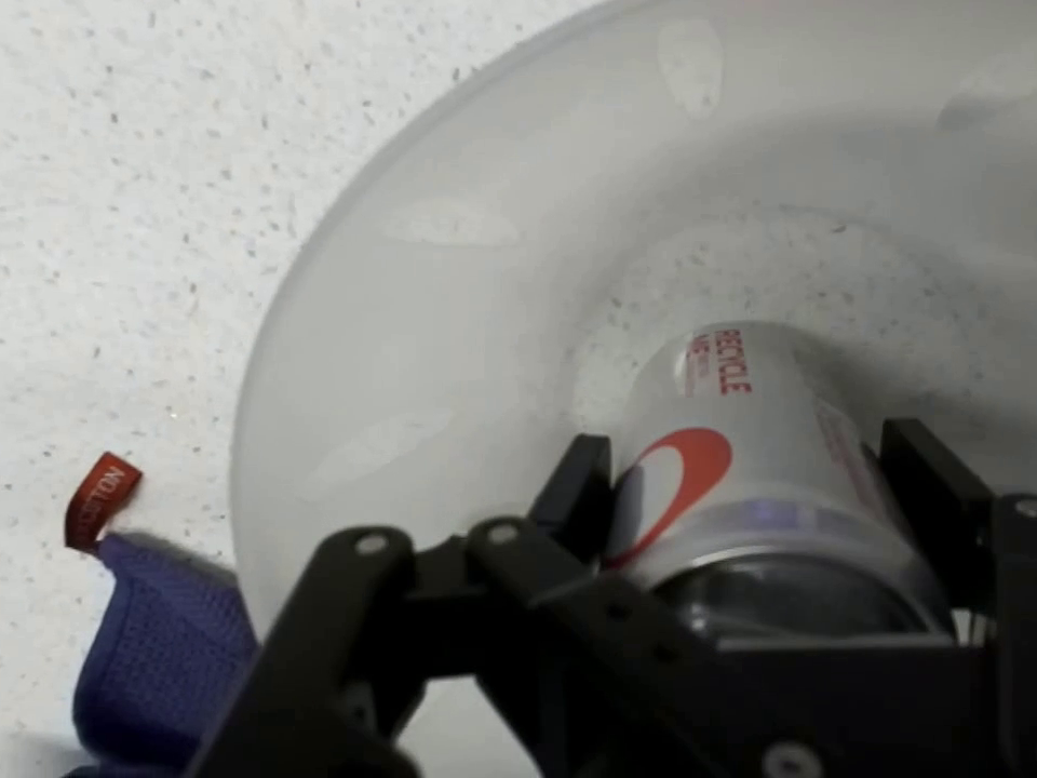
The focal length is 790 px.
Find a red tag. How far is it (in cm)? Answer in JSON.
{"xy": [104, 500], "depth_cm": 24.1}
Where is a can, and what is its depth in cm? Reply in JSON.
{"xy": [763, 477], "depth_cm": 12.7}
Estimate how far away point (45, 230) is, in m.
0.22
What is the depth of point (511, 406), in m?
0.21
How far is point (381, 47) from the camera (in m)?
0.19
